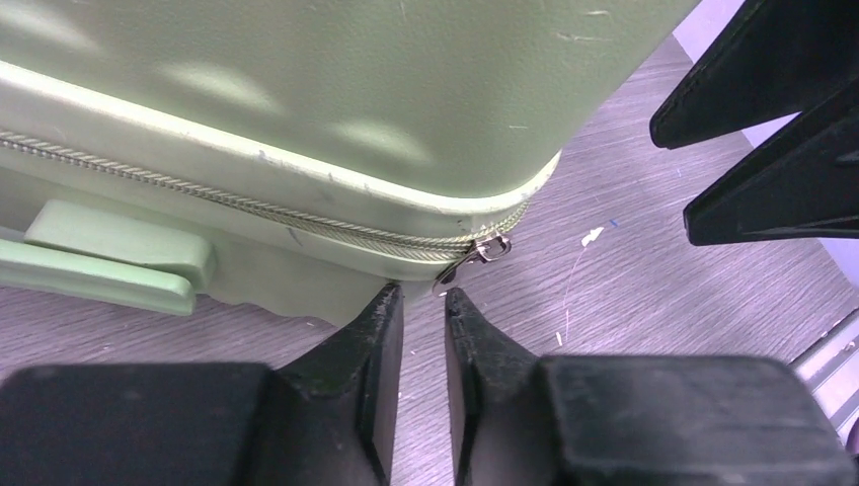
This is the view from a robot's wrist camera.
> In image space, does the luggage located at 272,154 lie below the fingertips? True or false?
False
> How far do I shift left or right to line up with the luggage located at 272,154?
Left: 33 millimetres
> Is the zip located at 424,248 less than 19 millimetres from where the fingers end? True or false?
False
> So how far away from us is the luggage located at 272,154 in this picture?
99 millimetres
